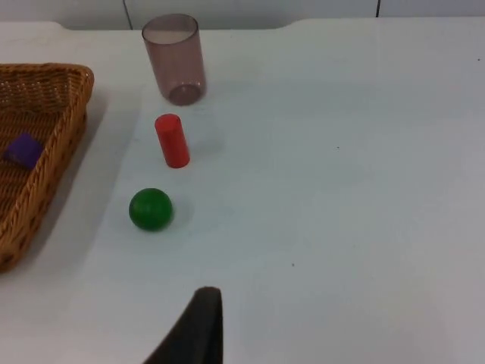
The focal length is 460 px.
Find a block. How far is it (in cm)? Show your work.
Position in the image: (23, 149)
Endpoints: (18, 163), (31, 135)
Apparent size = √((31 − 18)² + (163 − 135)²) = 31 px
Real size ≈ 3.6 cm
Depth = focal length × real size ÷ apparent size = 460 × 3.6 ÷ 31 = 53.4 cm
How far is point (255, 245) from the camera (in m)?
0.468
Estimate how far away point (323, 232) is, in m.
0.471
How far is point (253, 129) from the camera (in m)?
0.582
